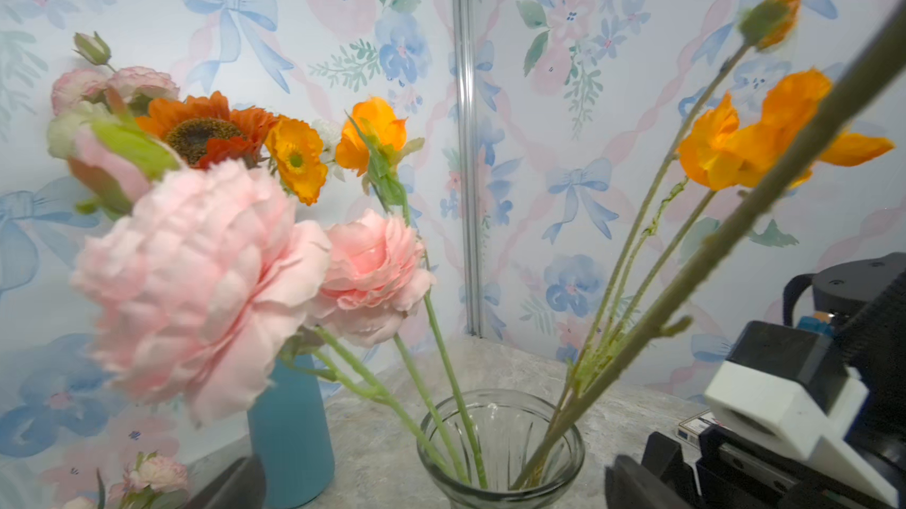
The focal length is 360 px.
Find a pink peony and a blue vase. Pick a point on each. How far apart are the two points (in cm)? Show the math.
Pink peony: at (202, 276), depth ≈ 9.1 cm
Blue vase: at (288, 422), depth ≈ 43.0 cm
Offset across the image ≈ 20.6 cm
Depth offset = 43.0 - 9.1 = 33.9 cm
Total distance = √(offset across the image² + depth offset²) = √(20.6² + 33.9²) = 39.7 cm
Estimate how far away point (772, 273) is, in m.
0.561
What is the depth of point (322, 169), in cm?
32.4
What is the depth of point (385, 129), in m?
0.334
